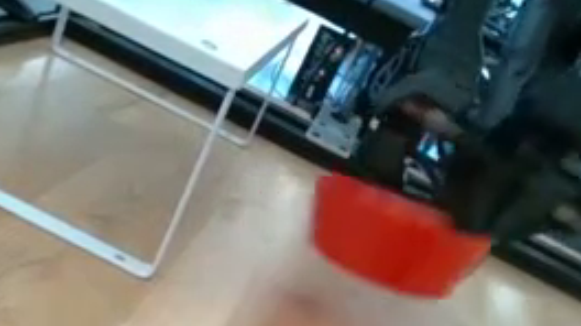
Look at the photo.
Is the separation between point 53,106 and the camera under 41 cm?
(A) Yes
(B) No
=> B
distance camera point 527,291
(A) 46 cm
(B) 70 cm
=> B
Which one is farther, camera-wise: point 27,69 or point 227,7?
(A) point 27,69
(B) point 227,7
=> A
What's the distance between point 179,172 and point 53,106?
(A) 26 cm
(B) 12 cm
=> B
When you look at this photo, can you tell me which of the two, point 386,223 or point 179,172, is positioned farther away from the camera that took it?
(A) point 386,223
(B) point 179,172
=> B
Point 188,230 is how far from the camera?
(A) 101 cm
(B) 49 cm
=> B
